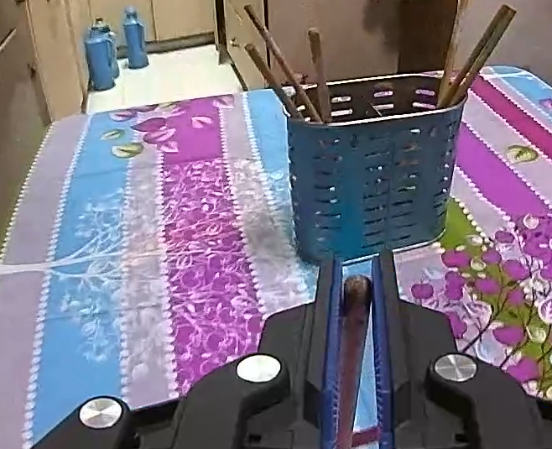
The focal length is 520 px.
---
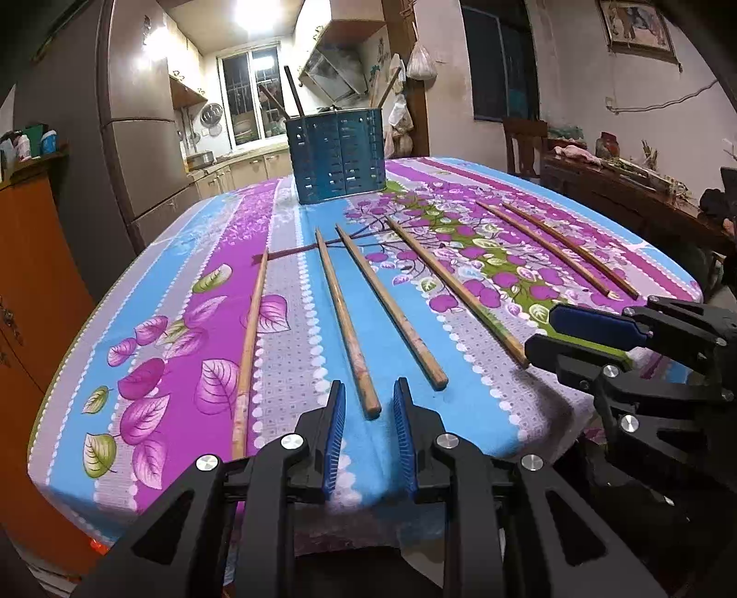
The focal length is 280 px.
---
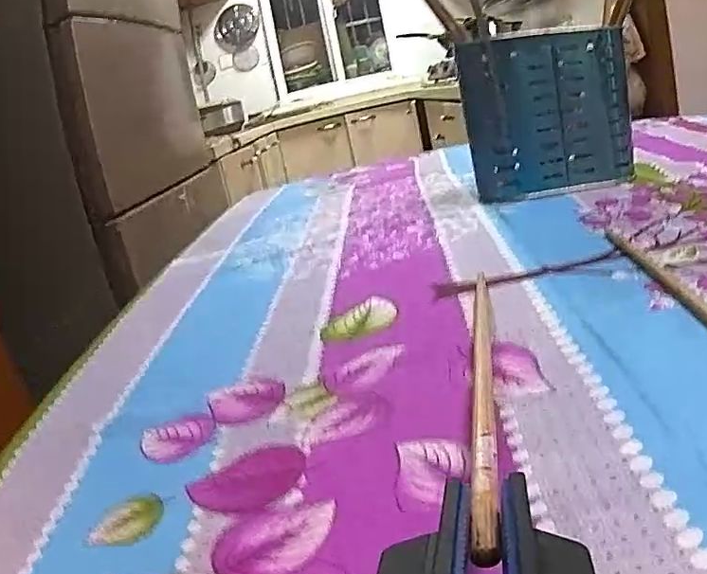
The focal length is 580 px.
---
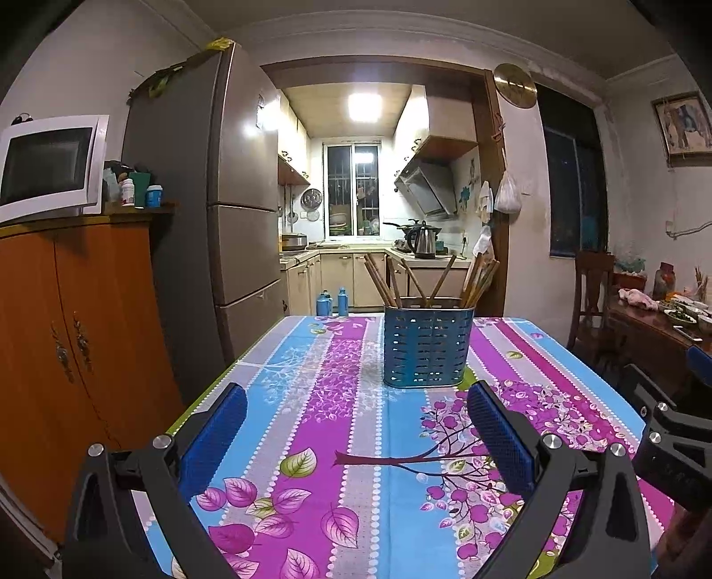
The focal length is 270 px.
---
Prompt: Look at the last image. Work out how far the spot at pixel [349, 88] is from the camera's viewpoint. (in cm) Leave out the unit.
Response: 192.4

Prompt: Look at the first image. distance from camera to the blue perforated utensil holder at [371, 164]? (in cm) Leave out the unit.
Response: 40.0

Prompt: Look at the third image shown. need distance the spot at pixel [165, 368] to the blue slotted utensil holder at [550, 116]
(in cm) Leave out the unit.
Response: 35.2

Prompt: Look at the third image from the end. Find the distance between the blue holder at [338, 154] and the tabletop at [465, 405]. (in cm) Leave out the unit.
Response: 39.0

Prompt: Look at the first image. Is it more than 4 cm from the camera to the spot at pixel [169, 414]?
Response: Yes

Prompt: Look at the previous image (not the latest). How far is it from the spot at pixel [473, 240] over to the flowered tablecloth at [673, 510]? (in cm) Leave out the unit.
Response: 28.6

